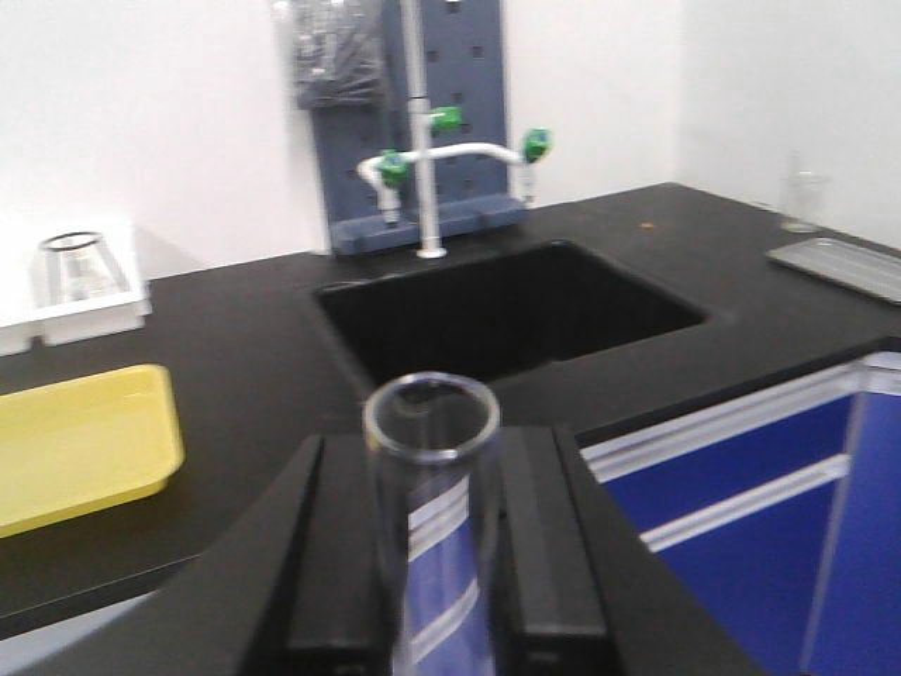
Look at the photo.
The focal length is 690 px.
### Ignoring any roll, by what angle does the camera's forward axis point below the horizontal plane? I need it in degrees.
27°

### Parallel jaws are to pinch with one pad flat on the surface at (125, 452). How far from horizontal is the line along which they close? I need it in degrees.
89°

